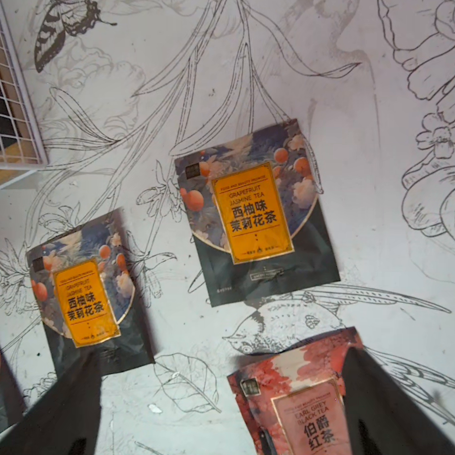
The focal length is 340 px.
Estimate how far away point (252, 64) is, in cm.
20.5
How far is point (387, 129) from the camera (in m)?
0.19
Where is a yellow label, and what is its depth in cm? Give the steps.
Position in the image: (245, 192)
Endpoints: (222, 223), (282, 206)
Span in the image = √((282 − 222)² + (223 − 206)²) = 62 px
Actual span ≈ 3.7 cm
Depth = focal length × actual span ÷ span in the image = 340 × 3.7 ÷ 62 = 20.3 cm
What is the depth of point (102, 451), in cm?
22.6
